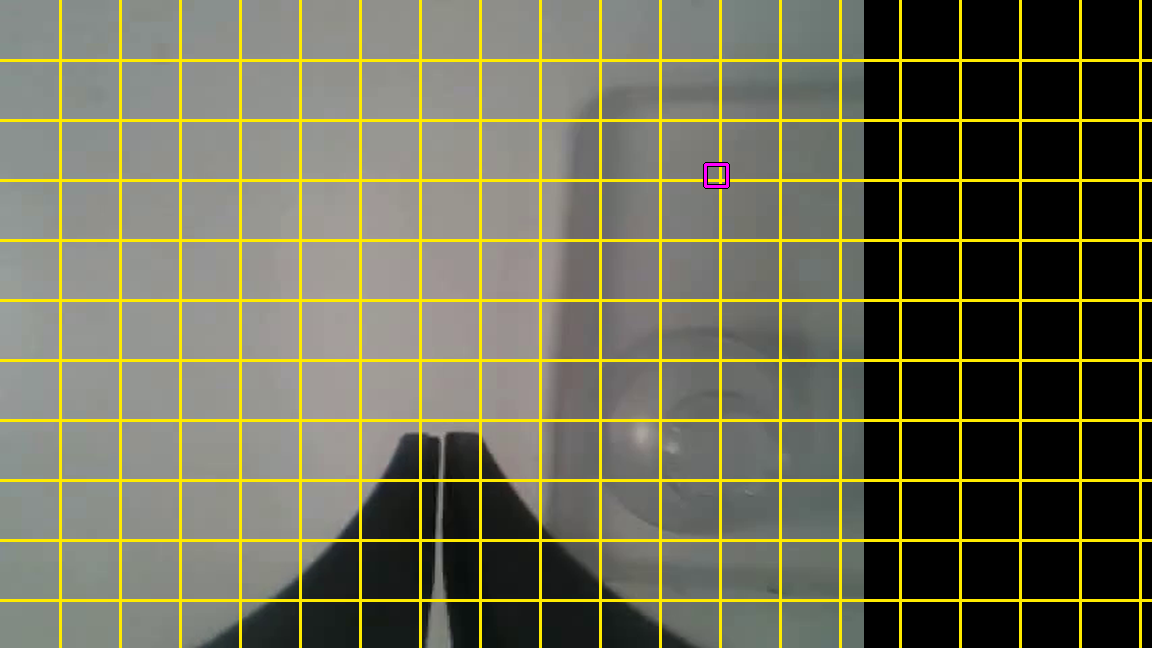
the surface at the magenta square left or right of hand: right
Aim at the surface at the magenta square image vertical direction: up
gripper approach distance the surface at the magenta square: 21.2 cm
